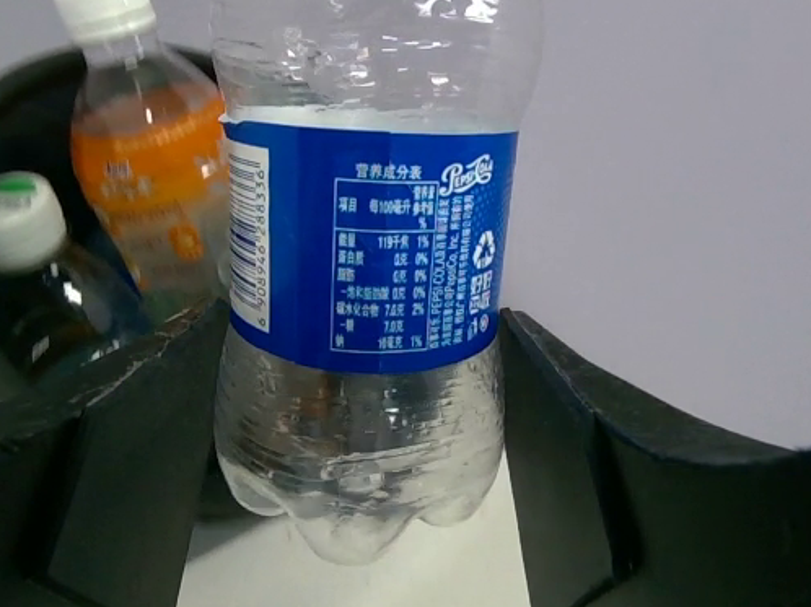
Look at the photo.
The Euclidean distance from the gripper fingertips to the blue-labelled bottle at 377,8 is 70 millimeters.
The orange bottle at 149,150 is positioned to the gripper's left.
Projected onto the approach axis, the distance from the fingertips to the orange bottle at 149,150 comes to 82 millimeters.
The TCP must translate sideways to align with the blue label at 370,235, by 3 millimeters right.
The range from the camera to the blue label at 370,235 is 112 millimeters.
